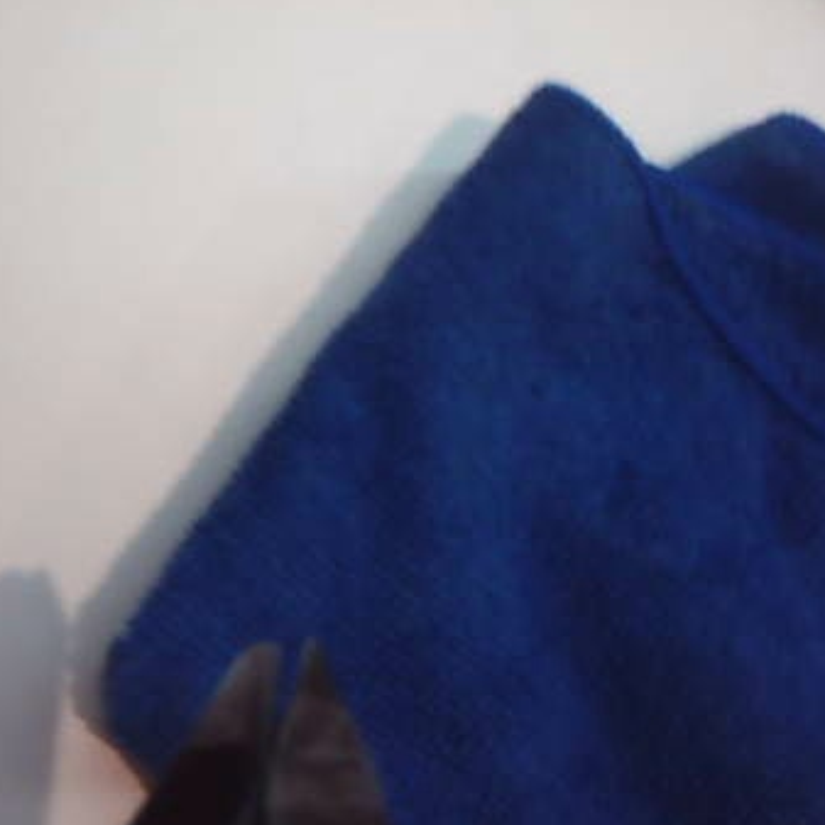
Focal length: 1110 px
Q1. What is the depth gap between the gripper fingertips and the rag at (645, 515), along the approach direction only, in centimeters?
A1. 7.3cm.

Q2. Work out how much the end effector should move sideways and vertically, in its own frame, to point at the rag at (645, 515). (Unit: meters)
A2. Right: 0.049m, down: 0.047m.

